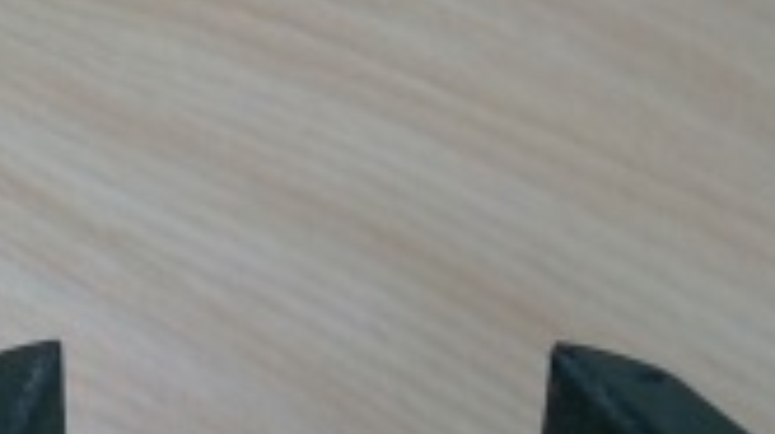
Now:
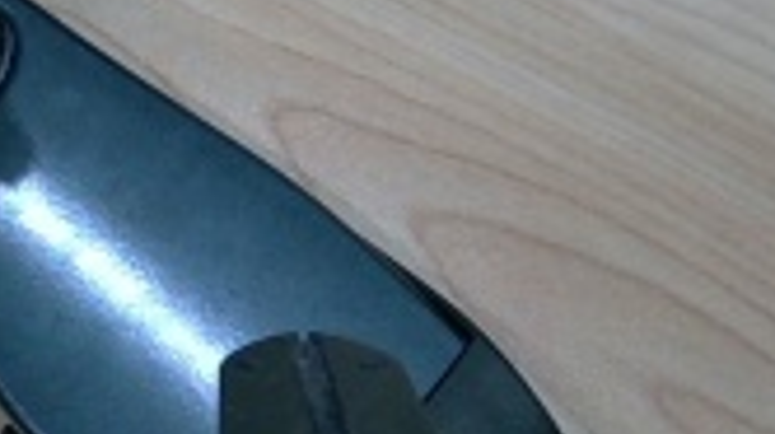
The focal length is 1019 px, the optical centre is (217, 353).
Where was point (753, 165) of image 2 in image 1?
[307, 405]
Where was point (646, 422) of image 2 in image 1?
out of view
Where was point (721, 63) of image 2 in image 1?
[286, 320]
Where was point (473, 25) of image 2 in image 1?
[92, 291]
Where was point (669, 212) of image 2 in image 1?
out of view
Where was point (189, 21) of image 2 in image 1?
out of view
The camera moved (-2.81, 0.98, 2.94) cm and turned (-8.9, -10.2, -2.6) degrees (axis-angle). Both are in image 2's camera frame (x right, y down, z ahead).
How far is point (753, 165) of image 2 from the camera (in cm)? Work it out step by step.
Match in image 1: (307, 405)
Lens distortion: small
Corrected for the turn = (307, 405) rotated by (8.9, 10.2, 2.6) degrees = (497, 253)
Shift in x = 497 - 753 = -256 px
Pixels from centre = 497 - 217 = 280 px
Depth = (focal length * move right - pixels from centre * move ahead) / shift = (1019 * (-2.81) - 280 * 2.94) / (-256) = (-2863.39 - 823.2) / (-256) = -3686.59 / (-256) = 14.4 cm
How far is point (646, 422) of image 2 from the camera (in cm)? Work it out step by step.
Match in image 1: out of view, so can't triangulate
Depth ≈ 12.7 cm
